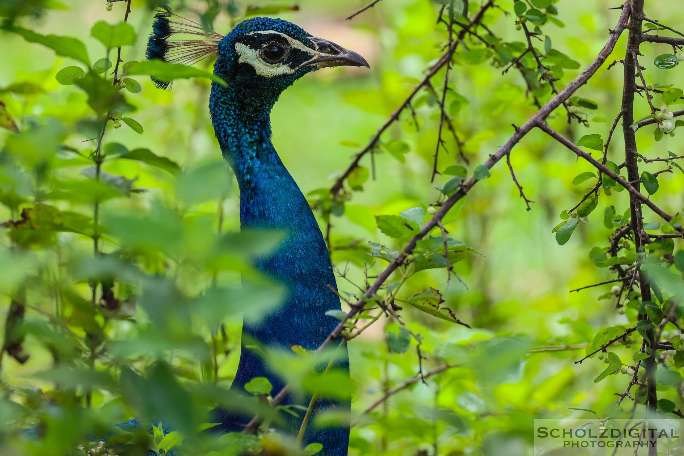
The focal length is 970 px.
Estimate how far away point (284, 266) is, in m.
0.728
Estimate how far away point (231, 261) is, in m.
0.465
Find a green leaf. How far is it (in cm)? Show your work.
Location: (171, 71)
Edge pixels: (130, 67), (225, 81)
Size in pixels = sqrt((225 - 130)^2 + (81 - 67)^2) = 96 px
Real size ≈ 5.0 cm
Distance = focal length * real size / size in pixels = 970 * 5.0 / 96 = 50.5 cm
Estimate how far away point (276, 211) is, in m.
0.749
